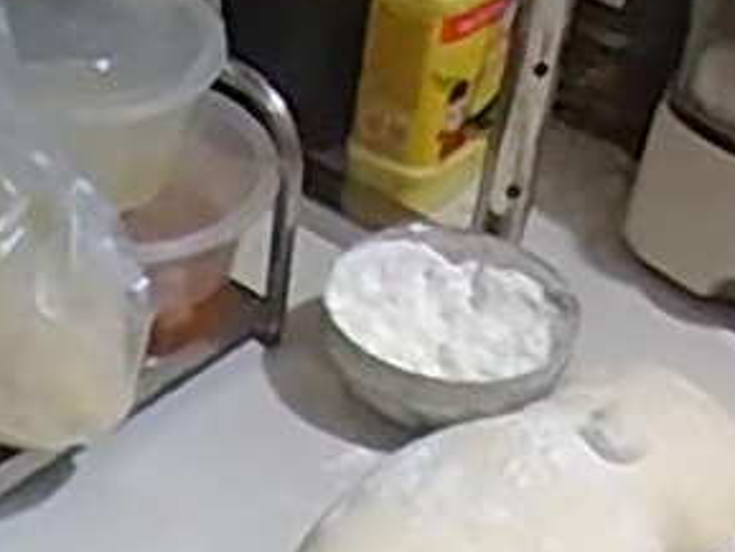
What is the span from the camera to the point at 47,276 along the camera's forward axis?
0.735 meters

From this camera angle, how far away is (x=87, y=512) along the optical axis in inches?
34.23

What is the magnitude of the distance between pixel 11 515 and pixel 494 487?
0.249 m

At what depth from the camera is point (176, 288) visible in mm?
914

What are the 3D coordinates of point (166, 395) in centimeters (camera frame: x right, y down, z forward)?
(-11.5, 6.8, 95.4)

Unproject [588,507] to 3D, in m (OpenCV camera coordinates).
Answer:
(0.109, 0.115, 0.838)

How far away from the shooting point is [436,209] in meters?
1.112

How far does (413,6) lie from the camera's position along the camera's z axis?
1.044 m

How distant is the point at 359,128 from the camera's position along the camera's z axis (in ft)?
3.627

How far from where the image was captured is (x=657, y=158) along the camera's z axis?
1.060 metres

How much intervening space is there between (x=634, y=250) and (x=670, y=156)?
0.072m

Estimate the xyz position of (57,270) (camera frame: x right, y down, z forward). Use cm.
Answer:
(-13.8, -0.2, 74.3)

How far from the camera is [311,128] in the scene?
1119mm

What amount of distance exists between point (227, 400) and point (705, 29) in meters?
0.355

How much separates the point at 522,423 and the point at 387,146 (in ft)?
0.905

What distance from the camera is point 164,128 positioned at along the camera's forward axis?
0.853 metres
